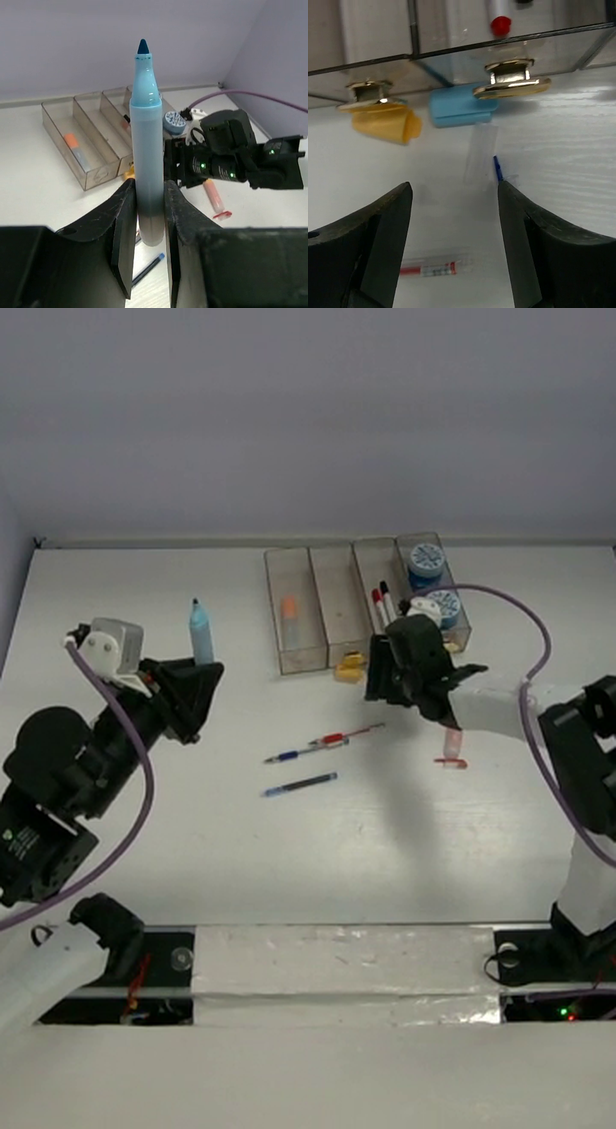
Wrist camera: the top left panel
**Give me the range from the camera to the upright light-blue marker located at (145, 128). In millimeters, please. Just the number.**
109

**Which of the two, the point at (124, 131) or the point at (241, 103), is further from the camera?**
point at (241, 103)

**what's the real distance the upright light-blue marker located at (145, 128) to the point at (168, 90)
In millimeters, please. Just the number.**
792

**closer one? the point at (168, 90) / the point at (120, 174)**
point at (120, 174)

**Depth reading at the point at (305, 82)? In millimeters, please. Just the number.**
755

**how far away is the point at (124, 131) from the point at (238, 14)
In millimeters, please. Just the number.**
537

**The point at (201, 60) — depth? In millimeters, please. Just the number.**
876

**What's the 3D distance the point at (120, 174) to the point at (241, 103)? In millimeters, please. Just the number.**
630

